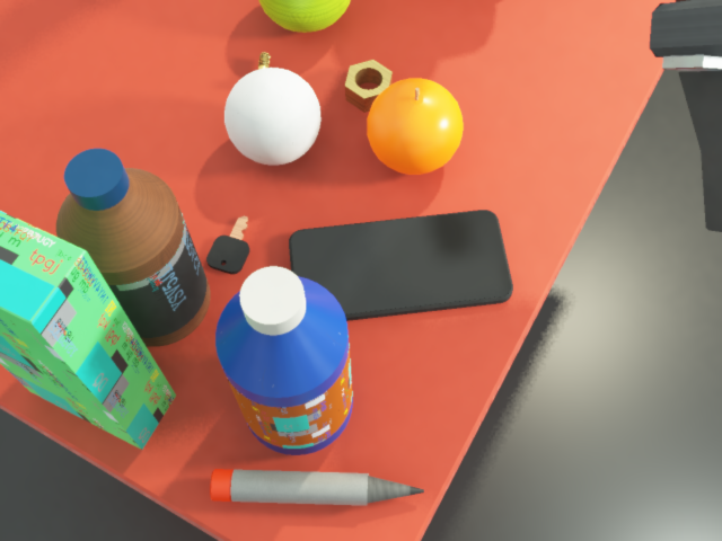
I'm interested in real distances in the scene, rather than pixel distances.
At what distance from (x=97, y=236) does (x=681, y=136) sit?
4.402ft

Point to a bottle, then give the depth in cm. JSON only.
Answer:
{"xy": [135, 245], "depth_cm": 46.5}

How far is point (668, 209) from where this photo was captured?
4.919ft

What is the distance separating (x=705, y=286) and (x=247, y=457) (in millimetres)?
1108

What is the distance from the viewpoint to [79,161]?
44.6 cm

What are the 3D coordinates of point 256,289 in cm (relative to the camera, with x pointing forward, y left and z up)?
(40.8, 4.9, -0.9)

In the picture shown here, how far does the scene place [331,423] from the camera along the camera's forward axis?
49.8 centimetres

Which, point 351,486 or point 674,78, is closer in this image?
point 351,486

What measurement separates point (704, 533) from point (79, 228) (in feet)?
3.596

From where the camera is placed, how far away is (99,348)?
42.5 cm

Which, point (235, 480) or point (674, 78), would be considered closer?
point (235, 480)

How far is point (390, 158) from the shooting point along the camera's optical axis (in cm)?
58.6

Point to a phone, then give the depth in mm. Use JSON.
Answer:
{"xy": [406, 263], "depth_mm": 578}

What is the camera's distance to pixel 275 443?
0.511 meters

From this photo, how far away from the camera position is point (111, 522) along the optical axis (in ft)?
4.167

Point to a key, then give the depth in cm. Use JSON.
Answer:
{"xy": [230, 249], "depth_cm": 59.0}

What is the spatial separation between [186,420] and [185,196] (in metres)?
0.165

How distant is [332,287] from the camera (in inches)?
22.45

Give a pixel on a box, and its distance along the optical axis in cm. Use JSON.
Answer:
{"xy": [75, 336], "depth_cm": 39.7}

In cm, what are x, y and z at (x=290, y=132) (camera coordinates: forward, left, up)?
(57.8, 4.7, 9.2)

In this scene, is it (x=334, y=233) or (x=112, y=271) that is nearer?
(x=112, y=271)
